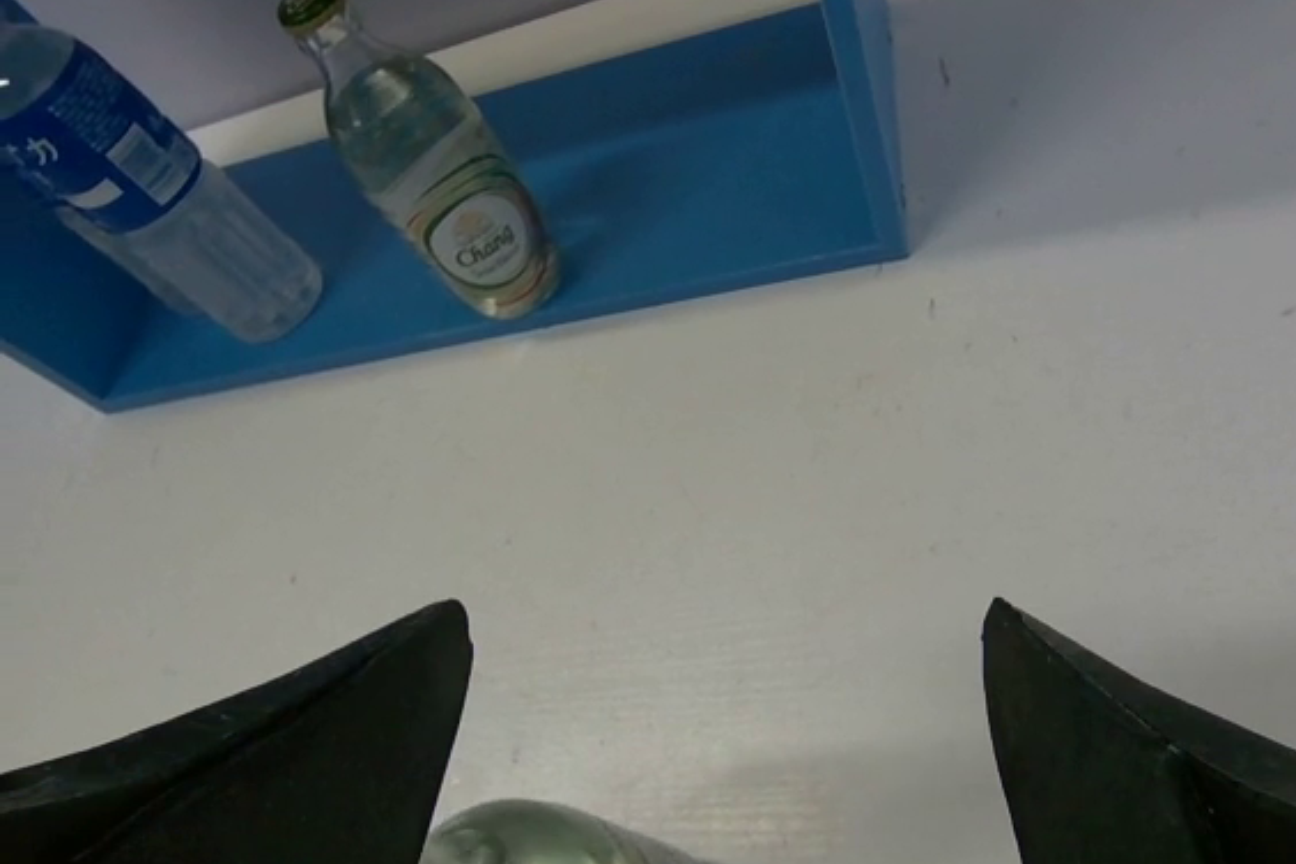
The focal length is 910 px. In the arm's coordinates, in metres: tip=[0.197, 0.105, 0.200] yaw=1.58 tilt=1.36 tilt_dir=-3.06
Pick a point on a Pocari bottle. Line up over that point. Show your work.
Pocari bottle: pixel (83, 136)
Where the gripper would land: (909, 816)
Error right in the picture: about -0.332 m
Error up in the picture: about 0.287 m
Picture right, in the arm's axes = (cos(yaw), sin(yaw)) = (cos(1.58), sin(1.58)) = (-0.009, 1.000)
Picture up, in the arm's axes = (-sin(yaw), cos(yaw)) = (-1.000, -0.009)
Move = error right * picture right + error up * picture up = -0.332 * (-0.009, 1.000) + 0.287 * (-1.000, -0.009) = (-0.284, -0.335) m
New position = tip + move = (0.197, 0.105) + (-0.284, -0.335) = (-0.087, -0.230) m
Length of the move = sqrt((-0.284)^2 + (-0.335)^2) = 0.439 m
Lined up already (within 0.02 m)? 0.439 >= 0.02, so no
